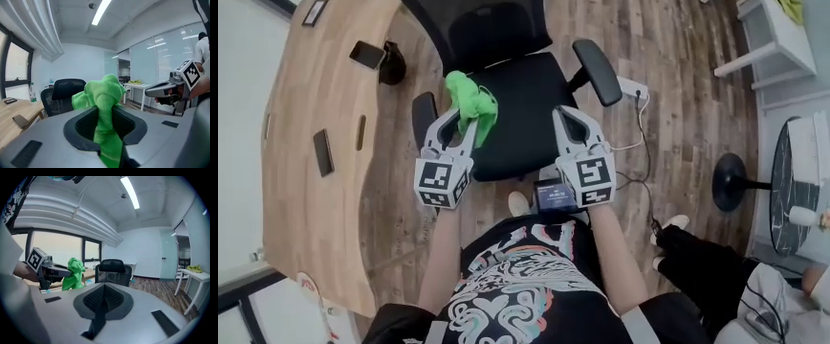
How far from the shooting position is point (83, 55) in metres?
2.43

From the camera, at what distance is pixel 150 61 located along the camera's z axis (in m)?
1.62

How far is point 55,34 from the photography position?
0.93 metres

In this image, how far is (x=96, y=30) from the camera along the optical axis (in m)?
2.41

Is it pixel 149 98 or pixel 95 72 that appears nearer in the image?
pixel 149 98

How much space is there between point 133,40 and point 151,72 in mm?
1535

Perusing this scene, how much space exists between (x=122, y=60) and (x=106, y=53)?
1.02m

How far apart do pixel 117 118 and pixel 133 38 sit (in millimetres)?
3006

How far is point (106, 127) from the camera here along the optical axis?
95 millimetres

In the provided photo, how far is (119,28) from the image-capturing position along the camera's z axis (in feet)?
7.30

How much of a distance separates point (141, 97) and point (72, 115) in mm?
2438

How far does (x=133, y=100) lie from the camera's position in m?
2.36

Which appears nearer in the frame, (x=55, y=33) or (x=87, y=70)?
(x=55, y=33)

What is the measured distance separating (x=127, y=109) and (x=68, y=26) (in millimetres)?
3597

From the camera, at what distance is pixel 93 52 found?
2610 mm

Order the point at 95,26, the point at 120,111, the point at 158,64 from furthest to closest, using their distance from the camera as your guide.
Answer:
1. the point at 95,26
2. the point at 158,64
3. the point at 120,111

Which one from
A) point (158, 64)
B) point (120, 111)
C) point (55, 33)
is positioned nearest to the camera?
point (120, 111)

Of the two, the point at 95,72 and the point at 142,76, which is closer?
the point at 142,76

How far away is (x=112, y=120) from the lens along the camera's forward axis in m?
0.10

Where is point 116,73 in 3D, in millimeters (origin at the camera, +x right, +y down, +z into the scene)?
(617, -557, 3183)

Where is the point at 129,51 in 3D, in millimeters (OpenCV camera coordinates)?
(1131, -1452, 2353)

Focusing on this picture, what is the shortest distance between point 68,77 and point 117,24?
131.37 inches

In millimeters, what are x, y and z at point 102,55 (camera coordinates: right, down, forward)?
(-129, -1457, 2794)
